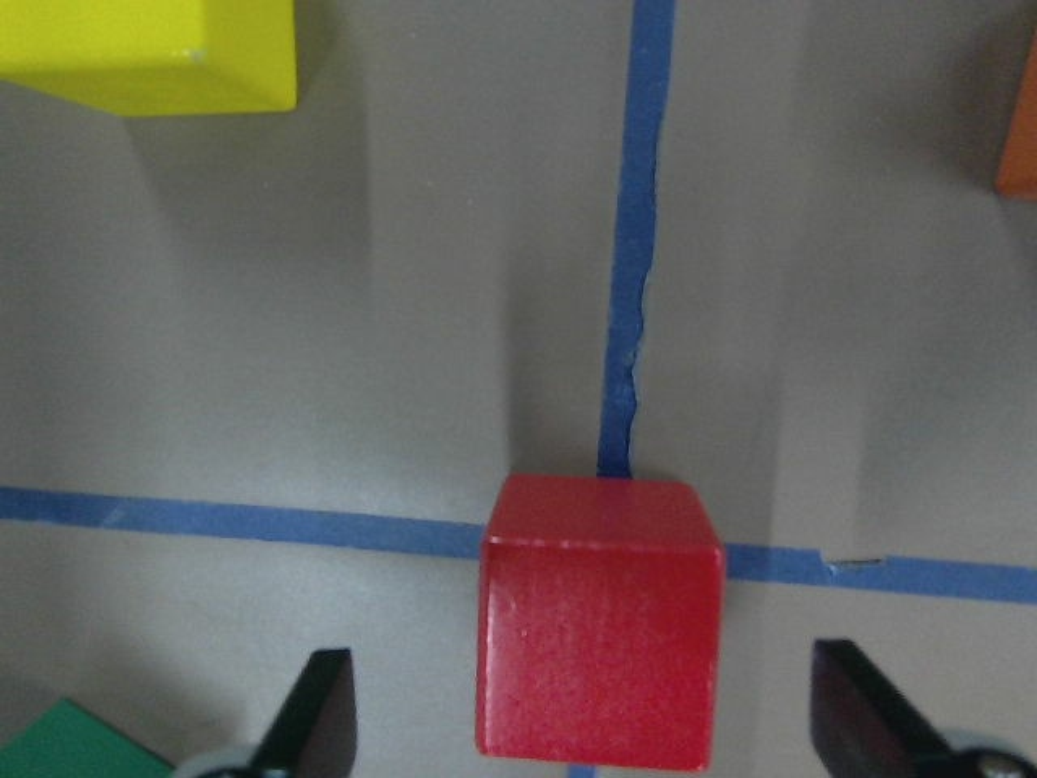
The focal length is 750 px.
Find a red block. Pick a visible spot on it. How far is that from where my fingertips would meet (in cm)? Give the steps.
Where the fingertips would meet: at (578, 665), depth: about 16.0 cm
Red block: at (603, 568), depth: about 15.2 cm
Forward = object depth - fingertip depth = 15.2 - 16.0 = -0.8 cm
Right of the fingertips: about 0.4 cm
Down from the fingertips: about -2.3 cm
Total distance = sqrt(forward^2 + right^2 + down^2) = sqrt((-0.8)^2 + 0.4^2 + (-2.3)^2) = 2.5 cm
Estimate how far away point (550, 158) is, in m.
0.184
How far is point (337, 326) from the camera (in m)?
0.196
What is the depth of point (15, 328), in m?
0.204
